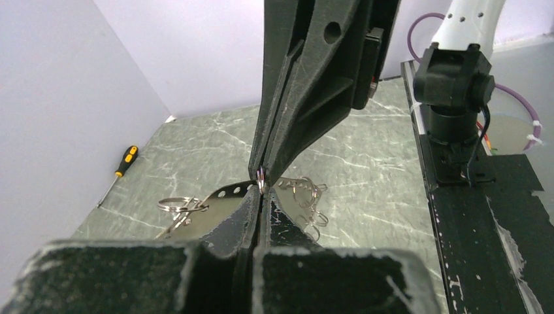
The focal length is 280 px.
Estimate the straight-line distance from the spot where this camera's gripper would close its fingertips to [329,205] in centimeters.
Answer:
30.9

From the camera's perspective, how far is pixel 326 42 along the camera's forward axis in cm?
13.0

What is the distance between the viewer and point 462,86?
33.9 centimetres

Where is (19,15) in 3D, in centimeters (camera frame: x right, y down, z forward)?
(-52.2, -29.1, 57.0)

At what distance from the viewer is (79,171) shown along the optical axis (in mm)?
649

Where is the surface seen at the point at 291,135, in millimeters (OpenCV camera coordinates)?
(8, -12, 147)

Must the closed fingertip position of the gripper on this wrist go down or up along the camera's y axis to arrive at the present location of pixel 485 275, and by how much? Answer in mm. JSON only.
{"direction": "down", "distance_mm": 107}

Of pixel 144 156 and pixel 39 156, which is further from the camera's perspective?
pixel 144 156

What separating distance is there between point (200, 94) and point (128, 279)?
875 millimetres

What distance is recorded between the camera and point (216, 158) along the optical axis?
0.644 meters

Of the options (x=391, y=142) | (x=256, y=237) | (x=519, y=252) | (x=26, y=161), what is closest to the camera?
(x=256, y=237)

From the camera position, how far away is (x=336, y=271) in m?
0.032

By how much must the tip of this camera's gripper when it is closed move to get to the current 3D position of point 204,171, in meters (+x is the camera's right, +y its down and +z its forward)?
(-0.152, 0.011, 0.473)

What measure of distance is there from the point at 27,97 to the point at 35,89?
25 mm

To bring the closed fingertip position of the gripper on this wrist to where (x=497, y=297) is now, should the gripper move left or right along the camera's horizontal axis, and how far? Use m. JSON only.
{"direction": "right", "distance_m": 0.230}

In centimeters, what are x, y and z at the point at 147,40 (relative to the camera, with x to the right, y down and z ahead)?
(-35.4, -32.3, 76.7)

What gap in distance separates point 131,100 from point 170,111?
0.475 feet

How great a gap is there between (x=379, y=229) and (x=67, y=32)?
78.7 cm

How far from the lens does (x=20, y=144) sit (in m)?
0.549

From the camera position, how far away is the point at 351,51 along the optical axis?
0.150 metres

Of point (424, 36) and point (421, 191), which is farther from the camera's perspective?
point (424, 36)

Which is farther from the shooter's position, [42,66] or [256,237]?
[42,66]

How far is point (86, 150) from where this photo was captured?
66.8cm

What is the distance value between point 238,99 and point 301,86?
0.725m

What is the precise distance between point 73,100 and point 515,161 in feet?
2.807

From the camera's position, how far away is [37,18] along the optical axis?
0.598 m

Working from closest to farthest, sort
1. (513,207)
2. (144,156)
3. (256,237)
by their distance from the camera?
(256,237) < (513,207) < (144,156)
